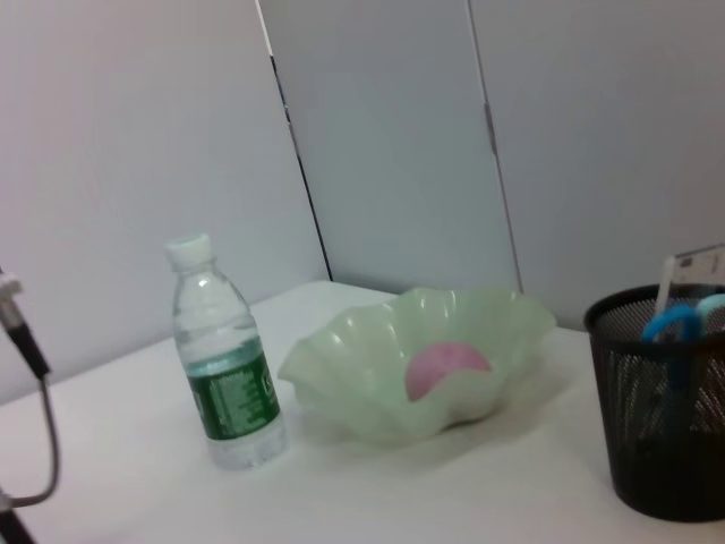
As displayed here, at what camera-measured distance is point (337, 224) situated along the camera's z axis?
0.94 metres

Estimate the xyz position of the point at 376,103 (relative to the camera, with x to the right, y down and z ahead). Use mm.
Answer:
(7, -190, 765)

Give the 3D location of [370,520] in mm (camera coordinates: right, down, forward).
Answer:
(0, 151, 421)

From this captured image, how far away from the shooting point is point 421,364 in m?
0.50

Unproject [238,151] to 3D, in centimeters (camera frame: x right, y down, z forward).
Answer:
(-17.6, -16.4, 91.9)

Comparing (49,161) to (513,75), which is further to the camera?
(49,161)

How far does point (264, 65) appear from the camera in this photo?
0.92m

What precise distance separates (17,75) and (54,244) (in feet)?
0.64

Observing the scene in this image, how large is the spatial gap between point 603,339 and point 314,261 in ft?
2.23

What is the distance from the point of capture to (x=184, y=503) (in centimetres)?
49.2

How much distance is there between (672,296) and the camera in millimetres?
326

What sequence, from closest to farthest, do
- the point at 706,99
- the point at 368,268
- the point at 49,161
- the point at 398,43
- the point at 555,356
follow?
1. the point at 706,99
2. the point at 555,356
3. the point at 398,43
4. the point at 49,161
5. the point at 368,268

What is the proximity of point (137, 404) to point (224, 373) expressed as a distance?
0.25 metres

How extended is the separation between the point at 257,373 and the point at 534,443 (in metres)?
0.20

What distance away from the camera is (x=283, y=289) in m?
0.98

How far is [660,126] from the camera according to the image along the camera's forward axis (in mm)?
487

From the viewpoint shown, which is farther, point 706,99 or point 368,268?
point 368,268

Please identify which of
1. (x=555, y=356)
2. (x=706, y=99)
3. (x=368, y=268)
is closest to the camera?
(x=706, y=99)

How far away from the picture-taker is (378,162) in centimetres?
80.1

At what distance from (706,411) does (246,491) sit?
305 mm

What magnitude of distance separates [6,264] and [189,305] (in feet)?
1.39

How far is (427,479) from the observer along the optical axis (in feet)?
1.47

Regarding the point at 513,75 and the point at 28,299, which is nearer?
the point at 513,75
